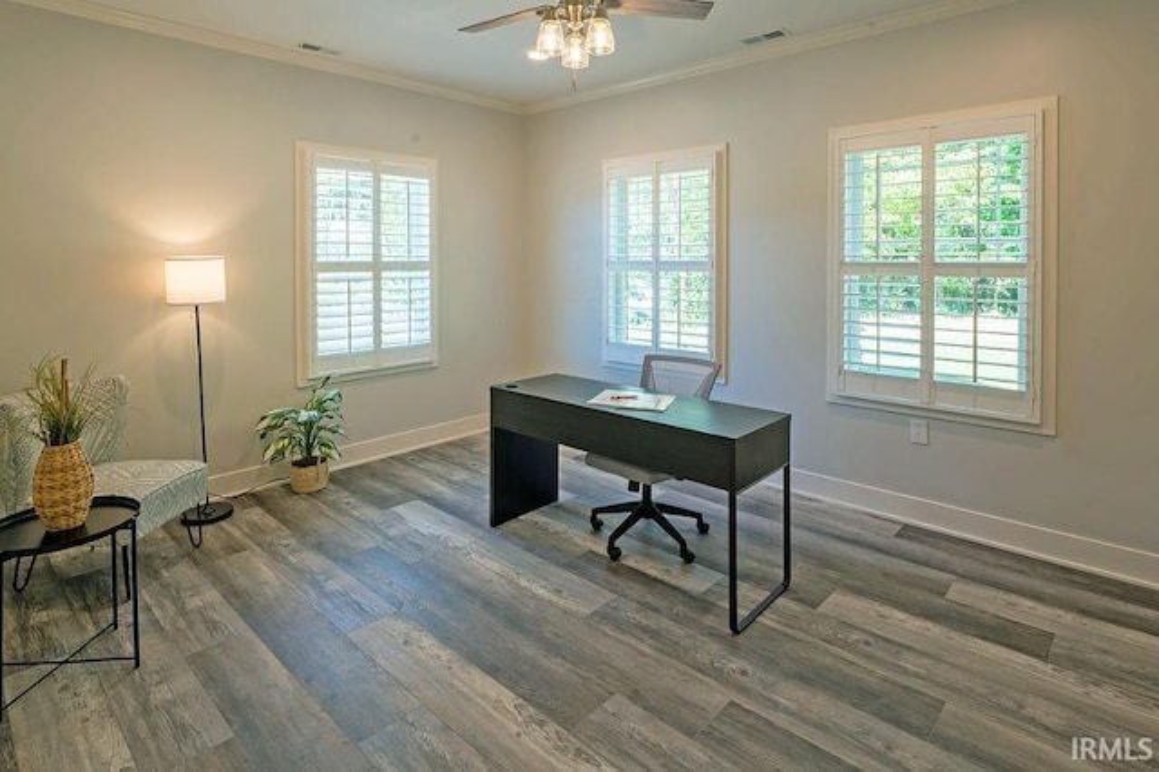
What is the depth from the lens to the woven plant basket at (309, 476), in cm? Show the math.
Edges: (288, 475), (329, 475)
True span across the view: about 26.4 cm
Span in pixels = 329 - 288 = 41 px
Focal length: about 670 px
Depth = focal length * true span / span in pixels = 670 * 26.4 / 41 = 431.4 cm
